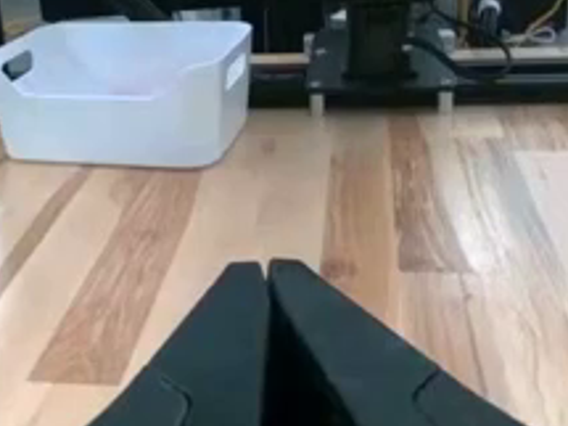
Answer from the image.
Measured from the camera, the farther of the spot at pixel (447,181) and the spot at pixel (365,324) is the spot at pixel (447,181).
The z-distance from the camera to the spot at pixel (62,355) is 16.7 inches.
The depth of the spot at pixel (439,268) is 19.5 inches.
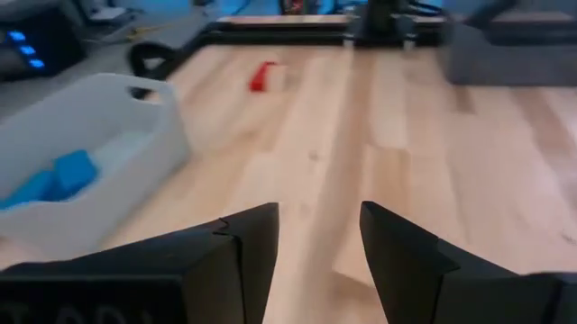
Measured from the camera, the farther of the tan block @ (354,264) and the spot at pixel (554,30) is the spot at pixel (554,30).
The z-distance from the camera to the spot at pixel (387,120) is 14.8 inches.
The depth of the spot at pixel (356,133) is 14.2 inches.
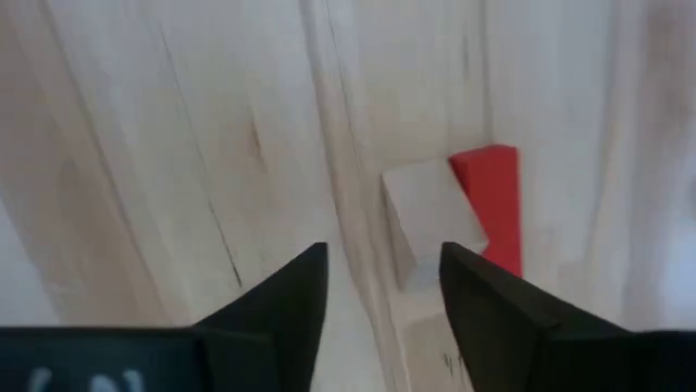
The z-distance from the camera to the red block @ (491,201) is 5.5 inches.
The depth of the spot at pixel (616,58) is 6.0 inches.
